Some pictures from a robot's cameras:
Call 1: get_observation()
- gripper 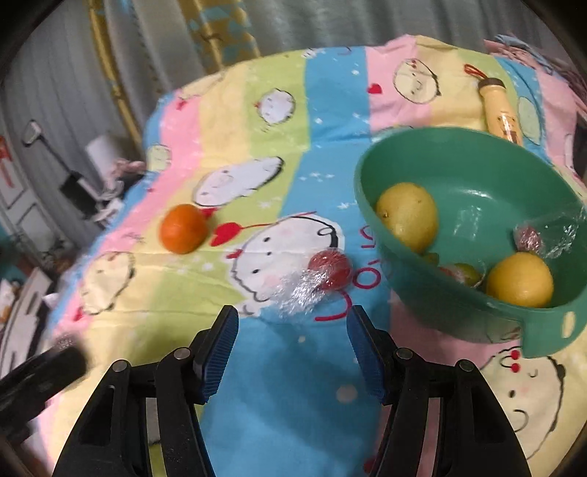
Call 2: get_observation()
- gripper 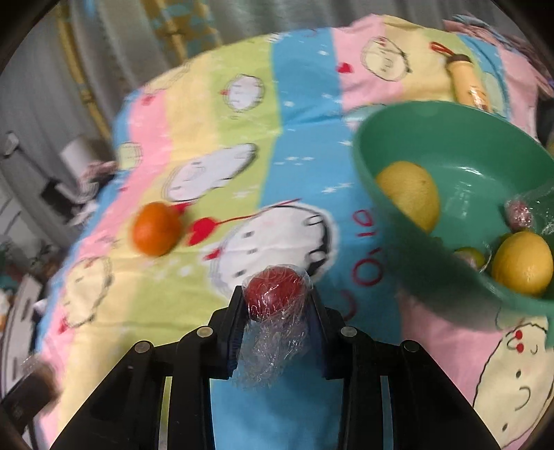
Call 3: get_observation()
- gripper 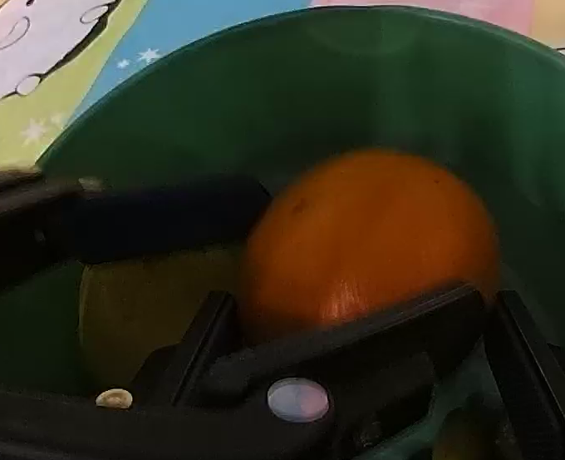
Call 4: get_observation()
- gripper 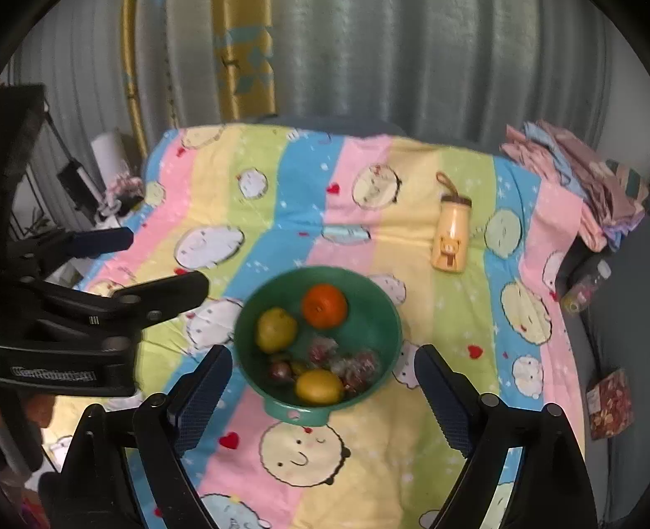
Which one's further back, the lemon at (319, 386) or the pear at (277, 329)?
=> The pear
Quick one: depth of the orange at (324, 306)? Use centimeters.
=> 35.1 centimeters
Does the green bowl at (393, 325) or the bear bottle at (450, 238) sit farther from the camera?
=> The bear bottle
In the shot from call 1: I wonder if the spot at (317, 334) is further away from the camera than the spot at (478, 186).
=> No
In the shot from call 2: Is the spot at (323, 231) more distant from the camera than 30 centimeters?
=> No
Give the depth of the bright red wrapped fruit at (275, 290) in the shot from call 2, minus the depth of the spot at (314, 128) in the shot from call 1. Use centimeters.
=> -28.9 centimeters
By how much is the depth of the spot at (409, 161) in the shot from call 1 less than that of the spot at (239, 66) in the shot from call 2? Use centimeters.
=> 12.6 centimeters
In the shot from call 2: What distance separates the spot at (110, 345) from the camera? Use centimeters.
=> 15.3 centimeters
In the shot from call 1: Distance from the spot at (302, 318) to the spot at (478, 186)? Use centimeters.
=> 23.0 centimeters
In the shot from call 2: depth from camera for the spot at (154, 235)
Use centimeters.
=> 20.1 centimeters
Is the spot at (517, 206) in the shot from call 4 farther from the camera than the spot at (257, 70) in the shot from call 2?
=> Yes
